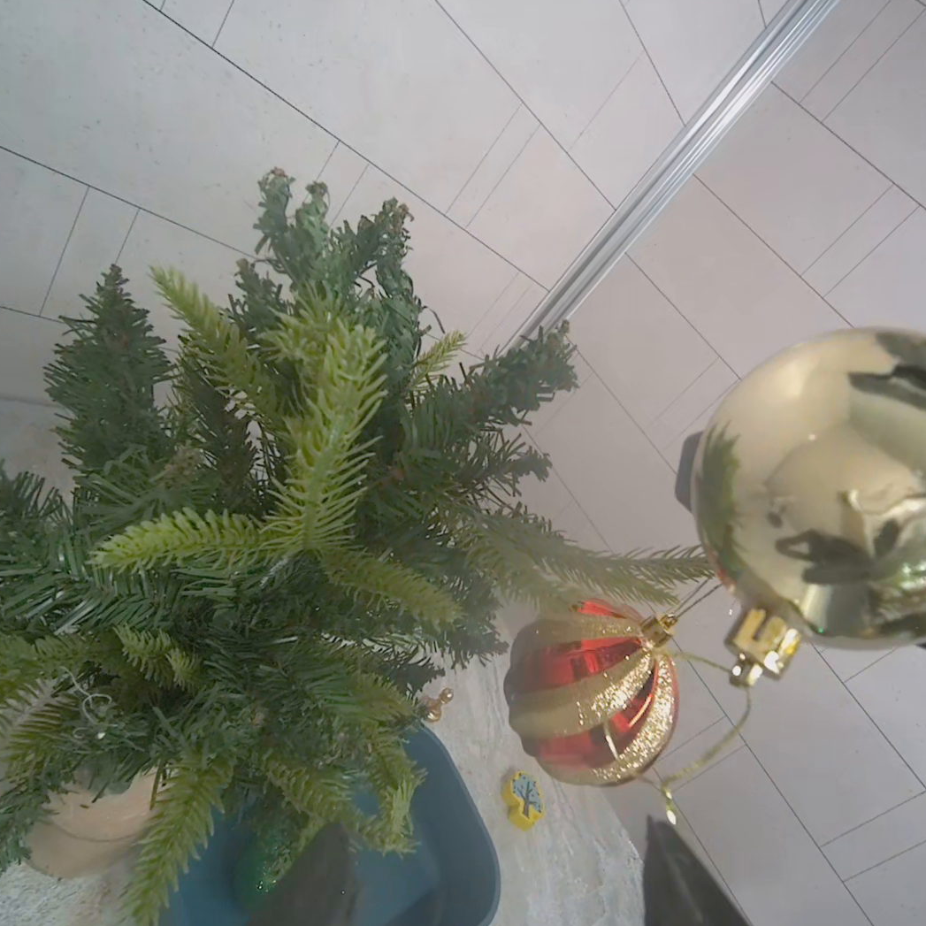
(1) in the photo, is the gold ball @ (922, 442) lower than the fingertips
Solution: No.
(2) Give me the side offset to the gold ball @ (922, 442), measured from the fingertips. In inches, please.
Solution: Something like 2.8 in right.
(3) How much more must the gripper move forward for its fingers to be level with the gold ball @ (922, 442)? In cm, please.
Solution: About 3.2 cm.
